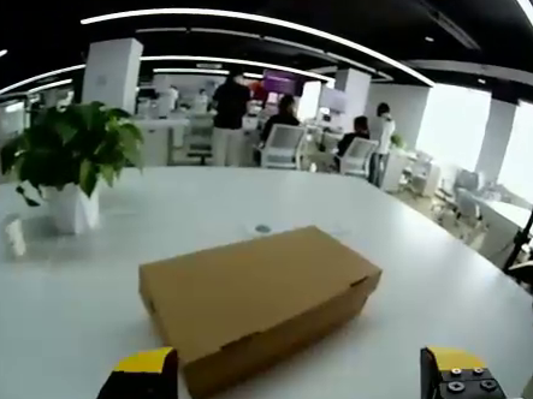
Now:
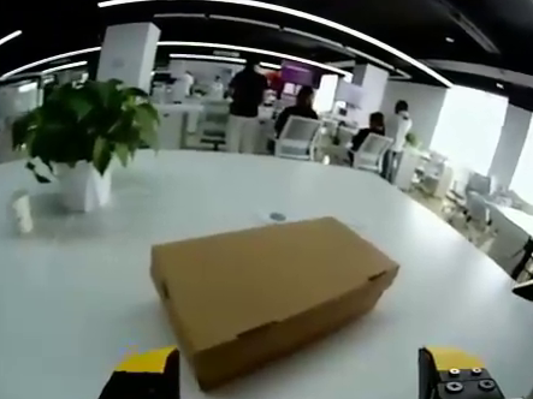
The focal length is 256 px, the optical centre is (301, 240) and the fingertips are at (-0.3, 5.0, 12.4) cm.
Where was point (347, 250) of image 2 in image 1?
[329, 257]
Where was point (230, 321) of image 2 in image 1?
[215, 333]
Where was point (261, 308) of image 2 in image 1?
[246, 318]
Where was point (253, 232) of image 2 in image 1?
[238, 246]
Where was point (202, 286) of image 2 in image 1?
[187, 301]
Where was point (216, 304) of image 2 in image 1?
[201, 317]
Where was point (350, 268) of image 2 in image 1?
[334, 274]
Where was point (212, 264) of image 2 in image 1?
[197, 280]
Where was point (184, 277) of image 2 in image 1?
[171, 292]
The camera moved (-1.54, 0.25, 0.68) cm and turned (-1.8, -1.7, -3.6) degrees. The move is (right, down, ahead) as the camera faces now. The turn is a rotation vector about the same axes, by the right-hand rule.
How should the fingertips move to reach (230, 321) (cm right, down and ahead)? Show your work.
Same point in image 1: (215, 333)
Lens distortion: too large to triangulate
Depth by eye ~ 21.0 cm
Right of the camera ~ -6.2 cm
Down from the camera ~ 7.1 cm
Offset = (right, down, depth) - fingertips = (-6.2, 7.1, 21.0) - (-0.3, 5.0, 12.4) = (-5.9, 2.1, 8.6) cm
If I closed now, would that point be between the fingertips? no
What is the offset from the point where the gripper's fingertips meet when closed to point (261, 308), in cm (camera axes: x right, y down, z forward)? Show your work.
Same point in image 1: (246, 318)
Lens distortion: too large to triangulate
Depth by eye ~ 23.2 cm
Right of the camera ~ -3.7 cm
Down from the camera ~ 6.4 cm
Offset = (right, down, depth) - fingertips = (-3.7, 6.4, 23.2) - (-0.3, 5.0, 12.4) = (-3.4, 1.4, 10.8) cm
If I closed now, would that point be between the fingertips? no
